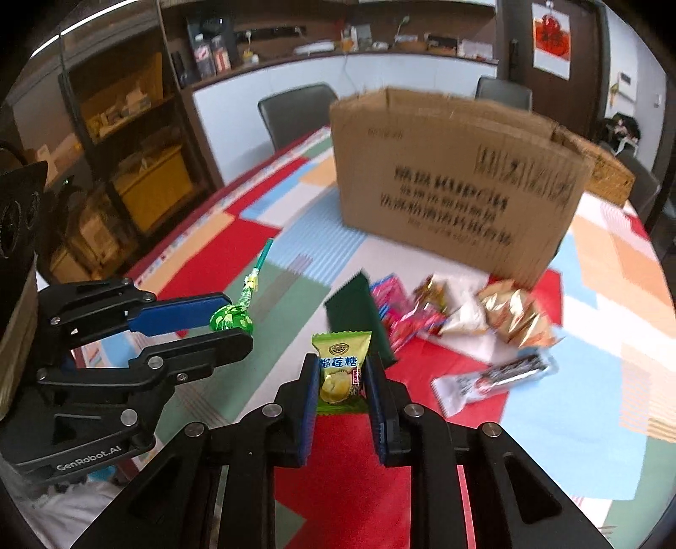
Input: depth of the dark green packet located at column 359, row 313
Output: about 20.1cm
Input: depth of the white-black bar located at column 494, row 380
Output: about 16.1cm
Input: depth of the yellow-green durian candy located at column 340, row 370
Output: about 10.6cm
Input: depth of pixel column 565, row 313
Output: about 19.8cm
Input: depth of pixel column 320, row 235
Output: about 30.8cm
Input: depth of pixel column 541, row 183
Output: about 13.9cm
